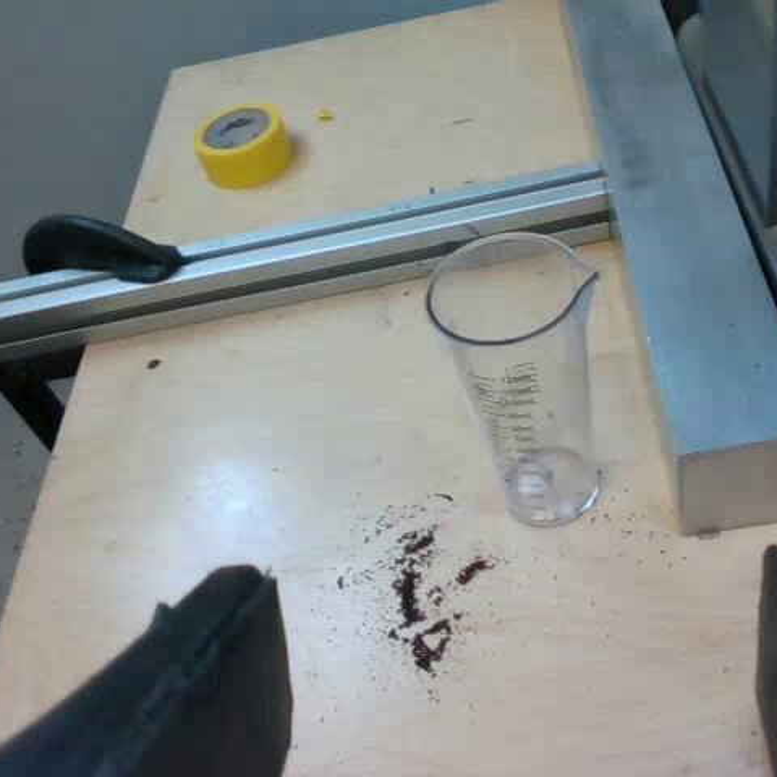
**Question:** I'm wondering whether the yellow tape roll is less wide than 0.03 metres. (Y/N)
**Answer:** N.

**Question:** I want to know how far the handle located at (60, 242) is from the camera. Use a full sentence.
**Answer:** The camera sees the handle located at (60, 242) at a depth of 0.506 metres.

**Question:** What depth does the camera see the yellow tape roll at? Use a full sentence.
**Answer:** From the lens, the yellow tape roll is about 0.571 metres away.

